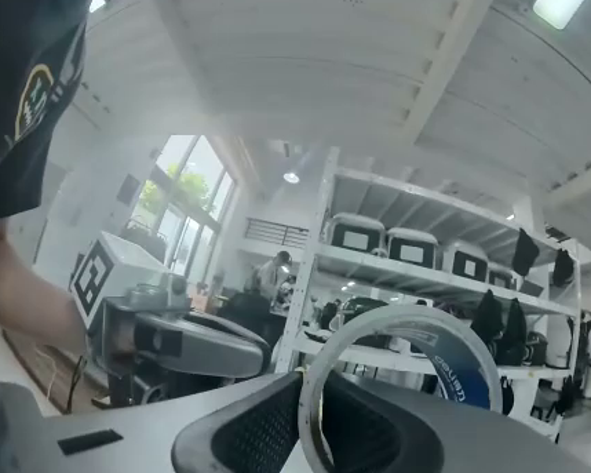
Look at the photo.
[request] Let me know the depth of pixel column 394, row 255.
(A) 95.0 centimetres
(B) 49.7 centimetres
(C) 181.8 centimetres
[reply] A
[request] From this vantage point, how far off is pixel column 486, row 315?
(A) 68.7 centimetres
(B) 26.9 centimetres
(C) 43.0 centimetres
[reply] A
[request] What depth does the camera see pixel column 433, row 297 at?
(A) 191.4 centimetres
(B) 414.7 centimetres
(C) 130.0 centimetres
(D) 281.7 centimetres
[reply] C
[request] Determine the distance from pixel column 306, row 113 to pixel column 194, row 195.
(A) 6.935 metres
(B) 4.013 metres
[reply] B
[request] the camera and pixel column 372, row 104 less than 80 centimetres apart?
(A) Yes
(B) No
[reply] B
